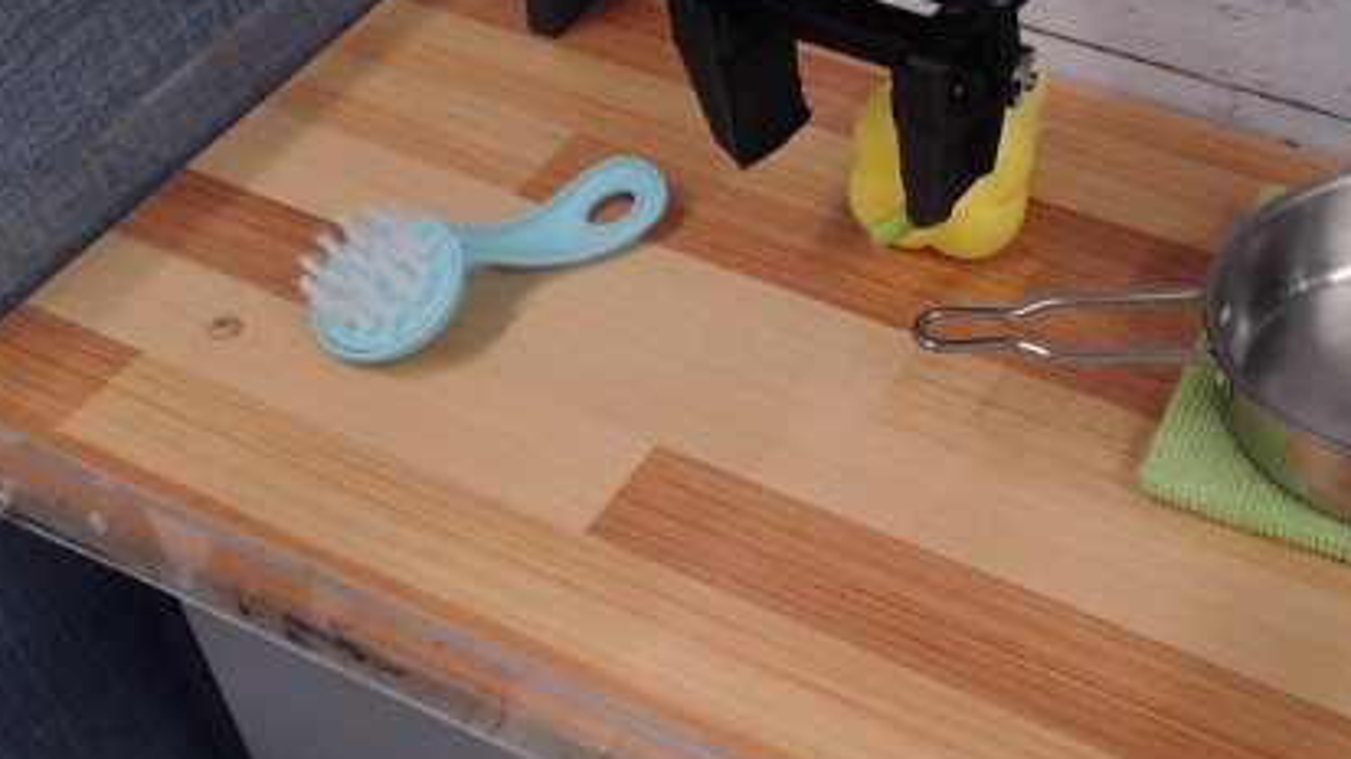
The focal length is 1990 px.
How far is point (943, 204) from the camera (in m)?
0.454
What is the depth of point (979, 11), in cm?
42.9
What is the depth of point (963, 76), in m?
0.429
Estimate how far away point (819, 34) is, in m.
0.452
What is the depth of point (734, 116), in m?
0.476
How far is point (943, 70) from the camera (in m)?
0.424
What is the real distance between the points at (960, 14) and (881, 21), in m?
0.022
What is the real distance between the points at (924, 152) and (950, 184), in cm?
1.0
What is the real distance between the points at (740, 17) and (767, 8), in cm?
1.0
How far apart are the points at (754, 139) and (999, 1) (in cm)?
9.5
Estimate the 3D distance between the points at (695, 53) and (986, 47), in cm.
7.6
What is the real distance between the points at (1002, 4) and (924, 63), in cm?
2.3
